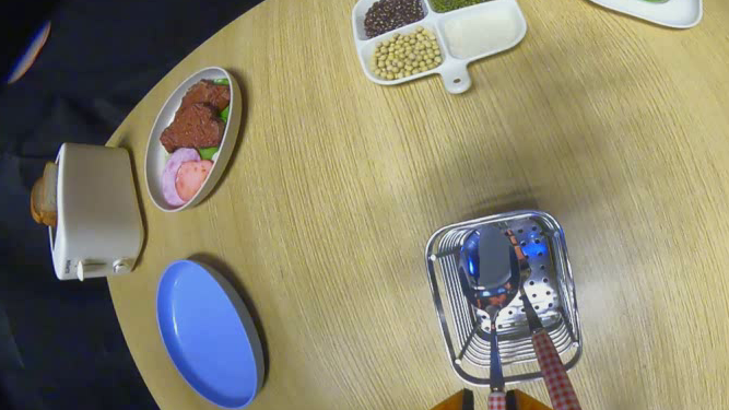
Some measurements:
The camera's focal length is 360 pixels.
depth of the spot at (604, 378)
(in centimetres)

20.6

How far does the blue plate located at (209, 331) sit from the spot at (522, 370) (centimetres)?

36.4

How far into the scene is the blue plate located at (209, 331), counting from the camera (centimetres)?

39.7

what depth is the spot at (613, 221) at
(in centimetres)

21.9

